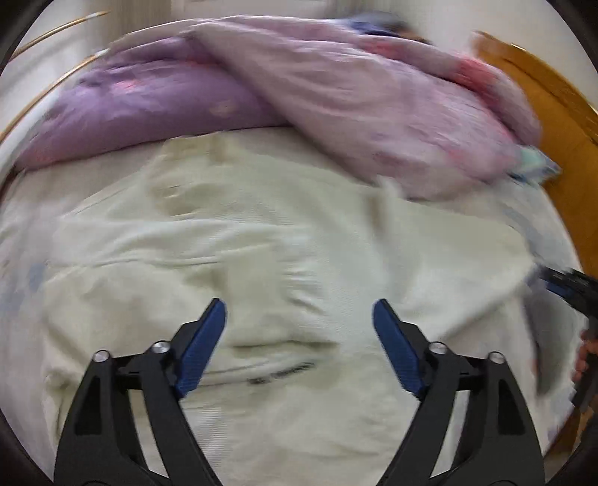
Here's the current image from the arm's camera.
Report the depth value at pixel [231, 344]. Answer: 19 centimeters
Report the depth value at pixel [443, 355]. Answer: 7 centimeters
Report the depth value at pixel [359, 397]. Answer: 18 centimeters
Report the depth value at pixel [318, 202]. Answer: 30 centimeters
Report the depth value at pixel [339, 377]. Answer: 19 centimeters
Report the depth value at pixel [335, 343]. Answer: 21 centimeters
